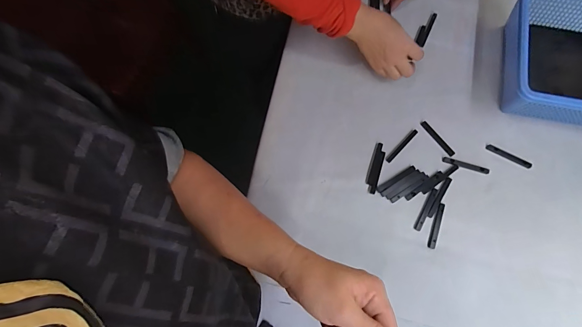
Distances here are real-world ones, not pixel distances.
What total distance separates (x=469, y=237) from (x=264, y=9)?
53.5 centimetres

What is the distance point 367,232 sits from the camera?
0.510 metres

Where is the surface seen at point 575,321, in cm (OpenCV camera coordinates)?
(43.6, 24.2, 45.2)

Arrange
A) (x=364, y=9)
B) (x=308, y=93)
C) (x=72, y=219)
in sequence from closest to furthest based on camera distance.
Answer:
1. (x=72, y=219)
2. (x=364, y=9)
3. (x=308, y=93)

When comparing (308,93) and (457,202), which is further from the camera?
(308,93)

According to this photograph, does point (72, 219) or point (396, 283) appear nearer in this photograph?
point (72, 219)

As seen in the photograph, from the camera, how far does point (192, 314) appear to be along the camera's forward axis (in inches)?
9.57

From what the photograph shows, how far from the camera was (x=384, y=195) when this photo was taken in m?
0.515

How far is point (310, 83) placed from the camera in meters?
0.570

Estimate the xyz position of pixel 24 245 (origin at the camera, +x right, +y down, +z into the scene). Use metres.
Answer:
(-0.142, 0.044, 0.177)

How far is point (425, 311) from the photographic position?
0.466 metres

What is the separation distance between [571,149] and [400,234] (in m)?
0.328

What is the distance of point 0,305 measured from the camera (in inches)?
5.82

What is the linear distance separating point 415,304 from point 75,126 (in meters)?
0.483

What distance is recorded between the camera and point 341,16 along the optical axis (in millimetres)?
464

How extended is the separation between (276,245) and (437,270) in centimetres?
32.2

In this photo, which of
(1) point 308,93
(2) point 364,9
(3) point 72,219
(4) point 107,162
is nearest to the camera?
(3) point 72,219

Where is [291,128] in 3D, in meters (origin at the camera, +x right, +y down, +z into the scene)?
(0.003, -0.060, 0.552)

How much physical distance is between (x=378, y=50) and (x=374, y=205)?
252 mm

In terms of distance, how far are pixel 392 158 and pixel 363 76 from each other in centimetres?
16.3

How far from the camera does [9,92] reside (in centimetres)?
17.3

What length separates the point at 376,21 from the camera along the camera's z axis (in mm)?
478

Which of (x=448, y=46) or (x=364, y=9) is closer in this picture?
(x=364, y=9)
